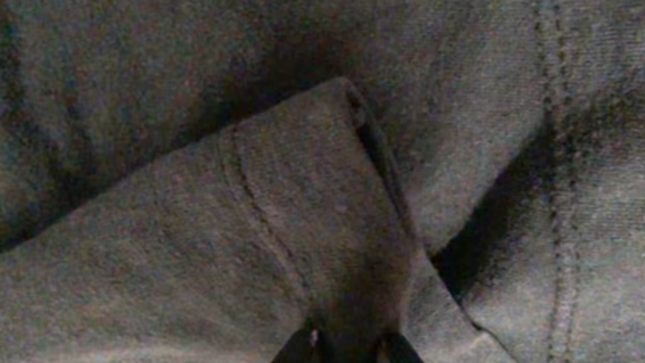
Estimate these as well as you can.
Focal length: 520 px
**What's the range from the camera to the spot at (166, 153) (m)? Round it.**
0.12m

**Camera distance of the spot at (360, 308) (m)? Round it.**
0.10m

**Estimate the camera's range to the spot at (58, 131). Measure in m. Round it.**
0.12m

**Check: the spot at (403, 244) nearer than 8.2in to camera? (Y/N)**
Y

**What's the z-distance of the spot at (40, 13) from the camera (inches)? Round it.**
5in

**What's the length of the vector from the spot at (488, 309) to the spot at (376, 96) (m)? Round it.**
0.05m

